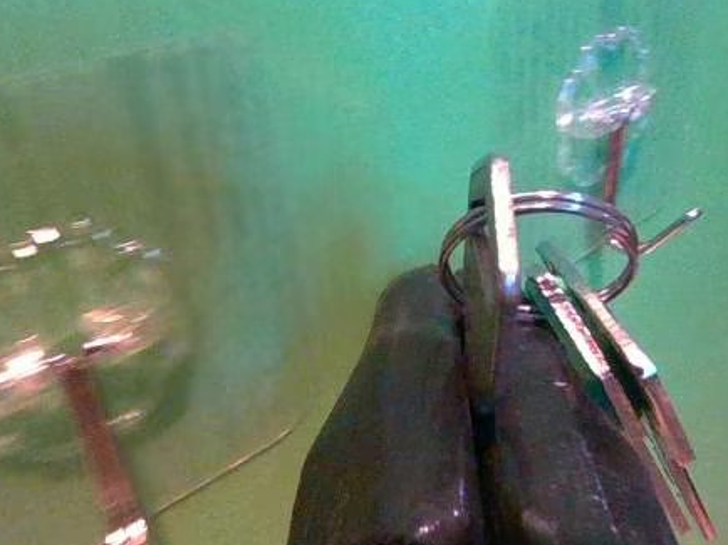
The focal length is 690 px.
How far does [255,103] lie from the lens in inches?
3.92

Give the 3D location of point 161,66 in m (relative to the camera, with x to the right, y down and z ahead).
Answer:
(-0.027, -0.027, 0.091)

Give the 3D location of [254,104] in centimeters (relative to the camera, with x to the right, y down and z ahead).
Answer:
(-1.6, -2.4, 10.0)

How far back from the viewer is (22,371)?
3.87 inches

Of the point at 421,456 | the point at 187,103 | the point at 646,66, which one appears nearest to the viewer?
the point at 421,456

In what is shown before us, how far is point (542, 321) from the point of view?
0.08m

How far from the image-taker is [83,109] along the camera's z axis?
88 mm

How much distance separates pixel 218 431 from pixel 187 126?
5.3 centimetres

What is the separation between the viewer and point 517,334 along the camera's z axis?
7.5 centimetres

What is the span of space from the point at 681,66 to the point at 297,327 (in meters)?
0.11

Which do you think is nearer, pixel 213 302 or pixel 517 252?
pixel 517 252

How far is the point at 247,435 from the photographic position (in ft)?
0.40

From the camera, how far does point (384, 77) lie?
109 mm

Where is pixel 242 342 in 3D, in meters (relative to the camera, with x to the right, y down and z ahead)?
(-0.020, 0.012, 0.115)

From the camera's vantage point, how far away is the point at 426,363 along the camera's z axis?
0.07 metres

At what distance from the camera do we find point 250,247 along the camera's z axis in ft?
0.36

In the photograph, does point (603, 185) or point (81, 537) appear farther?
point (603, 185)

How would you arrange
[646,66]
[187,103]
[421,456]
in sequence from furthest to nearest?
1. [646,66]
2. [187,103]
3. [421,456]

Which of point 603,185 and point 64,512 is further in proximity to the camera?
point 603,185

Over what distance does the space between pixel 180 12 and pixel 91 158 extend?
23 mm

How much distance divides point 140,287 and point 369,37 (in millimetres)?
52

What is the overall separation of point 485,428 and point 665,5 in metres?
0.12
